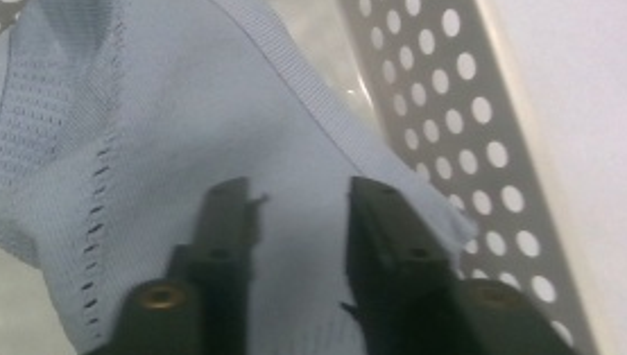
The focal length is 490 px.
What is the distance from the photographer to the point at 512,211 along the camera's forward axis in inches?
6.49

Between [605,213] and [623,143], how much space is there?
37 mm

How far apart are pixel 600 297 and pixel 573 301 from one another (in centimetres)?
12.0

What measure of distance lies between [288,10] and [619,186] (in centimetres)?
18.4

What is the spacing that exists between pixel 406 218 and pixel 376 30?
13.7 cm

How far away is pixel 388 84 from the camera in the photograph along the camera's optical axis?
21.3 centimetres

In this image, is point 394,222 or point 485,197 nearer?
point 394,222

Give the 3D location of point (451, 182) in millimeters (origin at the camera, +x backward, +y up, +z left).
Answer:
(-191, -2, -51)

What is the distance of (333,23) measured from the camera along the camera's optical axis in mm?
229

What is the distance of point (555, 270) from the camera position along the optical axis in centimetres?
15.5

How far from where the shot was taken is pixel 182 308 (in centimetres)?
6.7

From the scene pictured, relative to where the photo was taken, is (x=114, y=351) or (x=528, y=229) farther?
(x=528, y=229)

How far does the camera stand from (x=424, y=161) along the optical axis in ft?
0.668

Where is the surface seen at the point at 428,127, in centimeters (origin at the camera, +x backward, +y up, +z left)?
(-19.4, 1.9, -4.3)

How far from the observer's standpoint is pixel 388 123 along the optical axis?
222 millimetres

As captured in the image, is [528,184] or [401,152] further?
[401,152]

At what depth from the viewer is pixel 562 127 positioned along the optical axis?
257 millimetres
